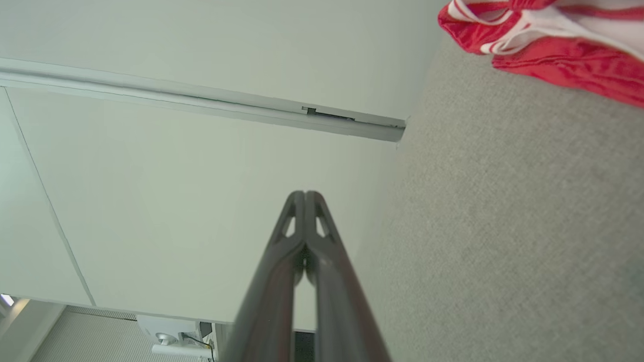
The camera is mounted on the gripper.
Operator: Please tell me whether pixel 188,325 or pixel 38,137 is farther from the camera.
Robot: Pixel 188,325.
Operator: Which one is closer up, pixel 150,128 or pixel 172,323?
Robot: Pixel 150,128.
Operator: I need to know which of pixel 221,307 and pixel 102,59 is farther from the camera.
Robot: Pixel 221,307.
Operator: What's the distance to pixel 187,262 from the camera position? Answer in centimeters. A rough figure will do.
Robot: 101 cm.
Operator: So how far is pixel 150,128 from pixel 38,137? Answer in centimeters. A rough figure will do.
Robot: 32 cm.
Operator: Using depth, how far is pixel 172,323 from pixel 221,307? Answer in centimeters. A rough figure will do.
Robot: 33 cm.
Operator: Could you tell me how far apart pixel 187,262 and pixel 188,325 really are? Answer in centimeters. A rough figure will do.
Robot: 52 cm.
